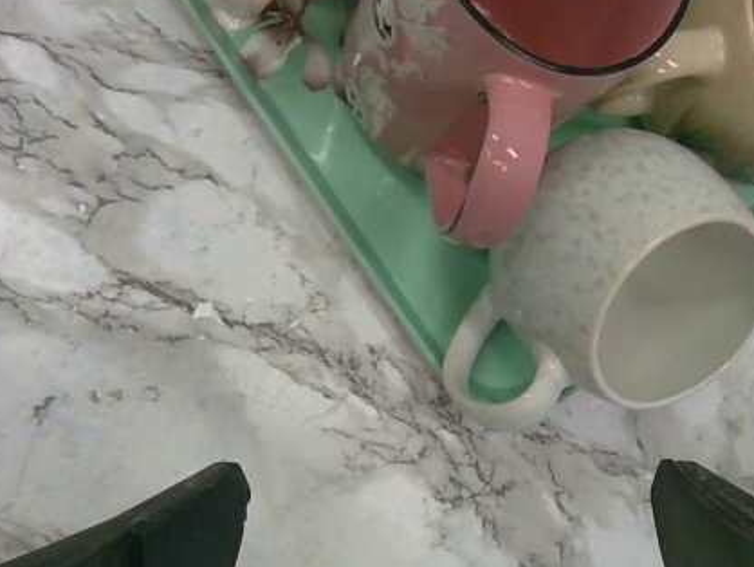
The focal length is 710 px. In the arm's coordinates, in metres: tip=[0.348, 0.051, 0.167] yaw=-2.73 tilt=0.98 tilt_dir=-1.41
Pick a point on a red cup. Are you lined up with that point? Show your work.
Red cup: pixel (475, 47)
Going straight down, the gripper lands at: (328, 450)
Gap right in the image ≈ 0.020 m
Gap up in the image ≈ 0.114 m
Image right, in the arm's axes = (cos(yaw), sin(yaw)) = (cos(-2.73), sin(-2.73)) = (-0.916, -0.400)
Image up, in the arm's axes = (-sin(yaw), cos(yaw)) = (0.400, -0.916)
Move = gap right × image right + gap up × image up = 0.020 × (-0.916, -0.400) + 0.114 × (0.400, -0.916) = (0.027, -0.112) m
Goal = tip + move = (0.348, 0.051) + (0.027, -0.112) = (0.375, -0.061) m
Length of the move = √(0.027² + (-0.112)²) = 0.115 m
Lined up (within 0.02 m)? 0.115 ≥ 0.02, so no
